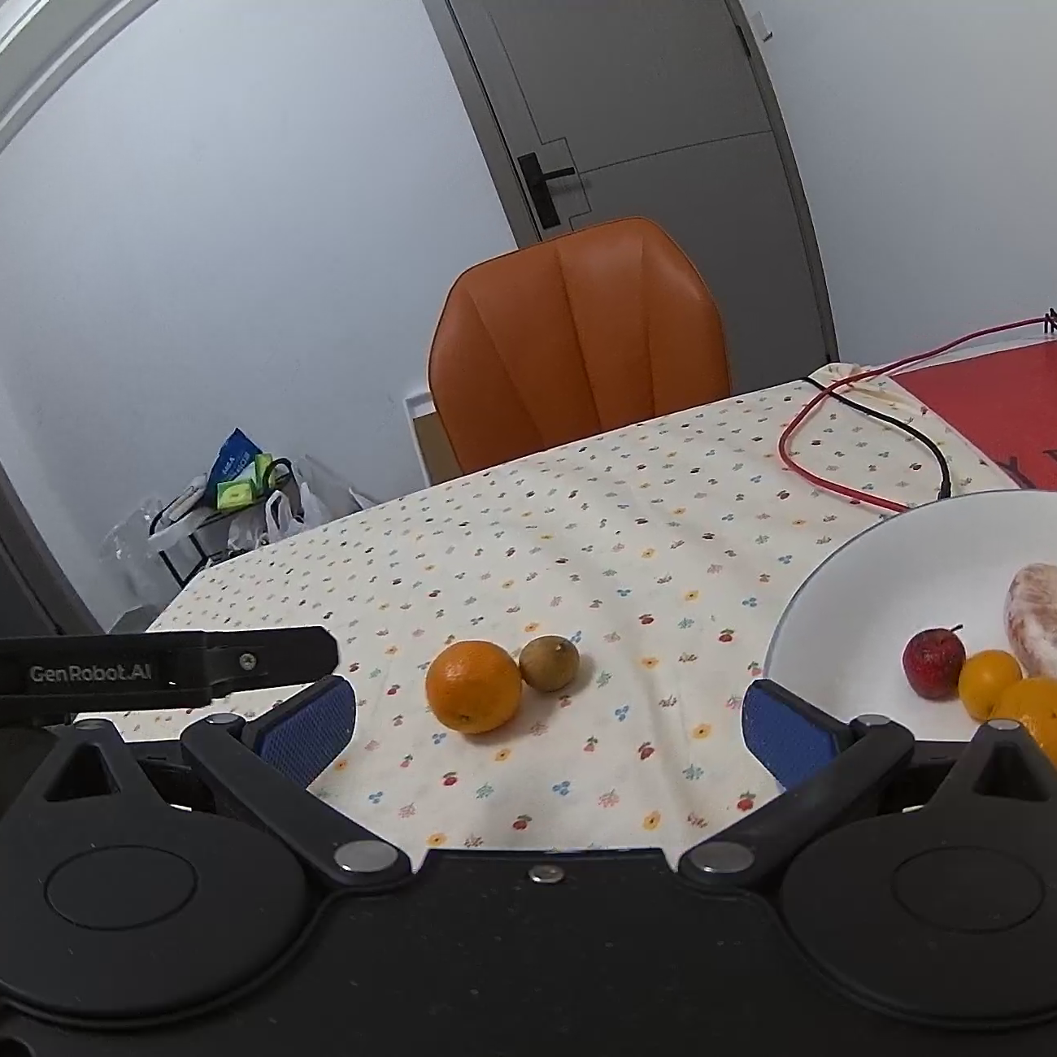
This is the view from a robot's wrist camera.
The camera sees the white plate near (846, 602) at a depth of 22 cm.
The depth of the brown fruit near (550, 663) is 27 cm.
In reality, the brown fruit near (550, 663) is 3 cm wide.
